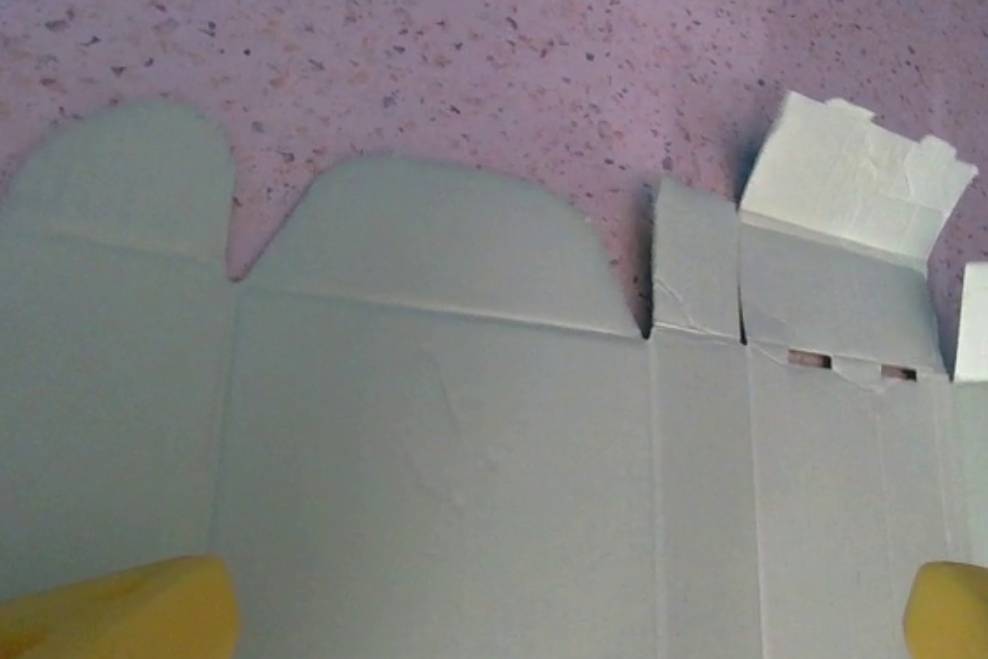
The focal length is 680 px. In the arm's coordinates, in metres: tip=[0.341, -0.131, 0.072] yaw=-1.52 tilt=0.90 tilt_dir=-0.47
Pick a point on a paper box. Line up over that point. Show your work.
Paper box: pixel (521, 530)
Spot straight below the gripper: (412, 573)
Error right in the picture ≈ 0.025 m
Error up in the picture ≈ 0.009 m
Picture right, in the arm's axes = (cos(yaw), sin(yaw)) = (cos(-1.52), sin(-1.52)) = (0.051, -0.999)
Picture up, in the arm's axes = (-sin(yaw), cos(yaw)) = (0.999, 0.051)
Move = error right × picture right + error up × picture up = 0.025 × (0.051, -0.999) + 0.009 × (0.999, 0.051) = (0.010, -0.025) m
Target = tip + move = (0.341, -0.131) + (0.010, -0.025) = (0.351, -0.156) m
Distance to move = √(0.010² + (-0.025)²) = 0.027 m
Lined up before moving (within 0.02 m)? 0.027 ≥ 0.02, so no
